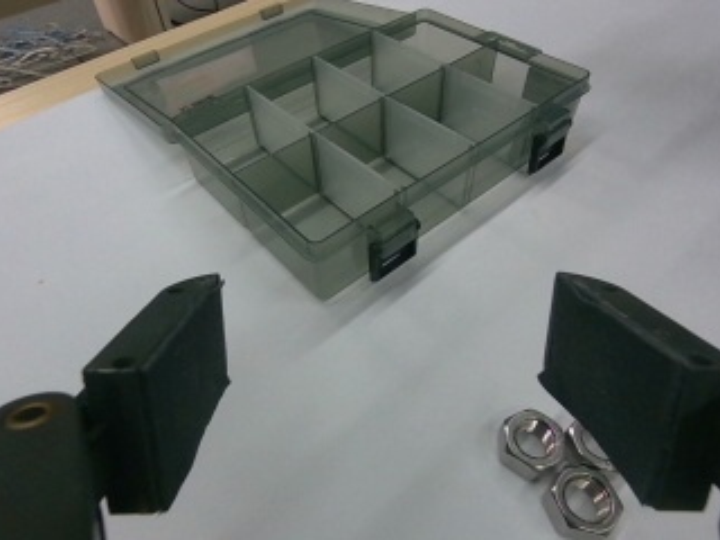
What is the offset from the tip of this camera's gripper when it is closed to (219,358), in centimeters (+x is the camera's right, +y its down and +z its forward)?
(-3.4, 1.0, -2.0)

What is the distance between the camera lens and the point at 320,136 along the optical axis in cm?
23.9

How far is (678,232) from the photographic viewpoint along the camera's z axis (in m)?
0.249

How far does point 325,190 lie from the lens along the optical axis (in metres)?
0.266

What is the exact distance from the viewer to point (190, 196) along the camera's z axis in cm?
27.9

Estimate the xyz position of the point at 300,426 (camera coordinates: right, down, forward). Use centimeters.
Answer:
(-2.3, 6.1, 18.9)

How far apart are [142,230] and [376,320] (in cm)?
14.0

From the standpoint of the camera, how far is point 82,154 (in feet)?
1.016

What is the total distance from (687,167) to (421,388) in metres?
0.211

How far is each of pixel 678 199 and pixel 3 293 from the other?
352mm

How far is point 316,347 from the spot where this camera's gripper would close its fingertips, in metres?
0.105

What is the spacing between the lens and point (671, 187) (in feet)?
0.888

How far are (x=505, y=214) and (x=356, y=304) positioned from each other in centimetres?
9.7

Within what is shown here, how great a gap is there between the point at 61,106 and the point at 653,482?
0.406 metres

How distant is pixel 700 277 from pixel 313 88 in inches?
9.31

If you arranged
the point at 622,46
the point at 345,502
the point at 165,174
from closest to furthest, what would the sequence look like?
the point at 345,502, the point at 165,174, the point at 622,46

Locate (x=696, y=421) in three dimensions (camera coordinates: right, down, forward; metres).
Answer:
(0.048, 0.022, 0.071)

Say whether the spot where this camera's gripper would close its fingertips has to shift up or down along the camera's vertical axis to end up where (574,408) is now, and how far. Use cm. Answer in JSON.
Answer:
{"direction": "down", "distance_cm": 1.9}

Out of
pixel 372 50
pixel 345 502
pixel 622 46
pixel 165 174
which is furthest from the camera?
pixel 622 46

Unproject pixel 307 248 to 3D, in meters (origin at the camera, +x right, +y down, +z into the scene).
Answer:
(-0.021, -0.009, 0.197)

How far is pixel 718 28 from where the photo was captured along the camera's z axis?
388 millimetres

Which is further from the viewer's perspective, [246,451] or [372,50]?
[372,50]

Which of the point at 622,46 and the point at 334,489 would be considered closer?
the point at 334,489

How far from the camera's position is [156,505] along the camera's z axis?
0.069m

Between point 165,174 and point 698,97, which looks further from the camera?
point 698,97

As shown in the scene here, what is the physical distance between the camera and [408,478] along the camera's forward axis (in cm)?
17.6

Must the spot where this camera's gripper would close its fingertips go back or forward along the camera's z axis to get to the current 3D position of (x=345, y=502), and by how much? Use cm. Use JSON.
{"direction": "forward", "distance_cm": 5.7}
